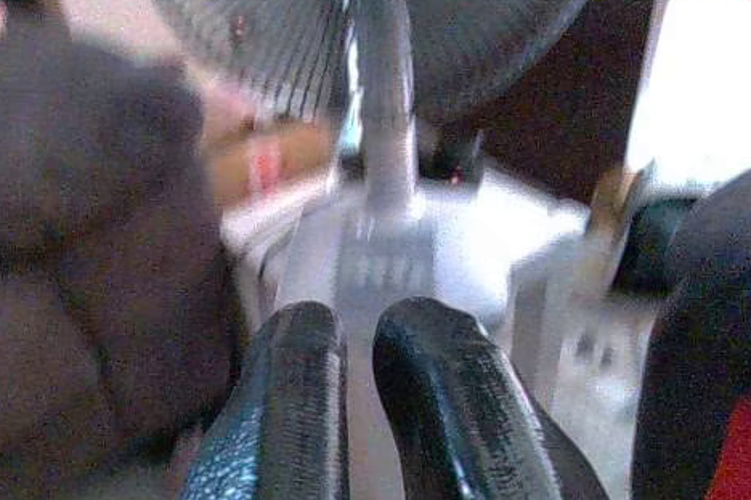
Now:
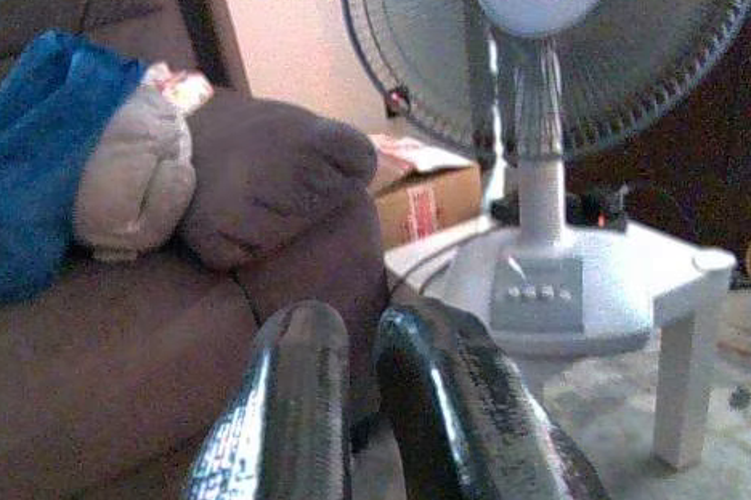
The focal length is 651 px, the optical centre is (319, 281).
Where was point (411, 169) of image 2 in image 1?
[248, 120]
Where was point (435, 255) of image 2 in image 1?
[279, 224]
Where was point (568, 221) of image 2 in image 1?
[420, 180]
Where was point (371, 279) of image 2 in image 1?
[207, 249]
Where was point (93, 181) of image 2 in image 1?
out of view
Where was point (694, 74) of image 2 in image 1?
[555, 22]
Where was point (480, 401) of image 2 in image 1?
on the gripper
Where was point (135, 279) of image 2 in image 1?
out of view
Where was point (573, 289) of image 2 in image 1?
[427, 261]
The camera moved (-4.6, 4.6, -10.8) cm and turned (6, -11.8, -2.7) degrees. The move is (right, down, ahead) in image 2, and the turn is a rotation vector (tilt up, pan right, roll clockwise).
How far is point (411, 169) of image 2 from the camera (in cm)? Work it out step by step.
In image 1: (248, 120)
Lens distortion: small
Without the rotation = (248, 120) rotated by (-6, 11.8, 2.7) degrees = (389, 191)
Parallax in x = 389 − 411 = -22 px
Pixels from centre = 389 − 319 = 70 px
Depth = (focal length × move right − pixels from centre × move ahead) / parallax = (651 × (-4.6) − 70 × (-10.8)) / (-22) = (-2994.6 − (-756)) / (-22) = -2238.6 / (-22) = 101.8 cm
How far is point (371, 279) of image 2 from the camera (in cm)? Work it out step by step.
In image 1: (207, 249)
Lens distortion: small
Without the rotation = (207, 249) rotated by (-6, 11.8, 2.7) degrees = (342, 315)
Parallax in y = 315 − 279 = 36 px
Pixels from centre = 315 − 281 = 34 px
Depth = (focal length × move down − pixels from centre × move ahead) / parallax = (651 × 4.6 − 34 × (-10.8)) / 36 = (2994.6 − (-367.2)) / 36 = 3361.8 / 36 = 93.4 cm
